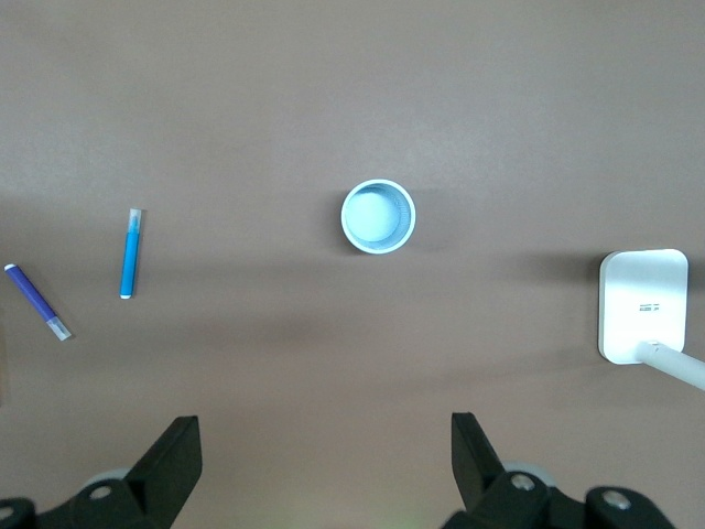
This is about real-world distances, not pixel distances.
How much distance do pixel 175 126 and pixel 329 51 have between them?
0.237m

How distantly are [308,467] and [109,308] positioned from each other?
0.391 metres

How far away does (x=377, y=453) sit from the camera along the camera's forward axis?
664 millimetres

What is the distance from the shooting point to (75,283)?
2.052ft

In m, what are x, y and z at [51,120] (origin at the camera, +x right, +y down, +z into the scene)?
(-0.426, -0.204, 0.591)

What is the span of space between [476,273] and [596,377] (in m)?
0.249

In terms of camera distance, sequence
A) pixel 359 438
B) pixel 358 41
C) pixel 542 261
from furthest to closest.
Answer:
pixel 359 438, pixel 542 261, pixel 358 41

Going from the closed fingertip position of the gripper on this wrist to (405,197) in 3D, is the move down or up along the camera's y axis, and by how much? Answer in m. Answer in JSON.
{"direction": "up", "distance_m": 0.141}

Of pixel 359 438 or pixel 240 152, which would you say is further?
pixel 359 438

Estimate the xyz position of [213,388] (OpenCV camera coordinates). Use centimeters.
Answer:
(-21.7, 18.7, 64.9)

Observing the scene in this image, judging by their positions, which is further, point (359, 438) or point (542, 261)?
point (359, 438)

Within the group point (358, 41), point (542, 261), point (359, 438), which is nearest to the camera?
point (358, 41)

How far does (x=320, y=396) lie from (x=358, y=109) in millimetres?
423

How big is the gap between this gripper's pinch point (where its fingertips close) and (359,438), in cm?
53.8

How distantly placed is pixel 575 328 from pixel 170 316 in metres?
0.605

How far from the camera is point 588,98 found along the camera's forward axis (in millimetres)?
584

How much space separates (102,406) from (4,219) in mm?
310

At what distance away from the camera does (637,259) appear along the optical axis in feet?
1.978

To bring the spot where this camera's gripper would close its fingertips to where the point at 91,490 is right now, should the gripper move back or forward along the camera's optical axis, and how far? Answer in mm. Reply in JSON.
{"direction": "back", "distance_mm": 61}

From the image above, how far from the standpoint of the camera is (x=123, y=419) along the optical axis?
657mm

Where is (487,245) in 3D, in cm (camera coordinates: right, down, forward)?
(19.1, -3.0, 61.5)

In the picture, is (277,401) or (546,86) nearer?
(546,86)

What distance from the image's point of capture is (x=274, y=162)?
599 millimetres

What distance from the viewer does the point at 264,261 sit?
2.033 ft

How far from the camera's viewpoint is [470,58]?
57.7 centimetres

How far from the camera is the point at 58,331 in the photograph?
628mm

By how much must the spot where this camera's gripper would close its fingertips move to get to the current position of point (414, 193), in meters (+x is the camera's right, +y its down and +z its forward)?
(0.095, -0.163, 0.440)
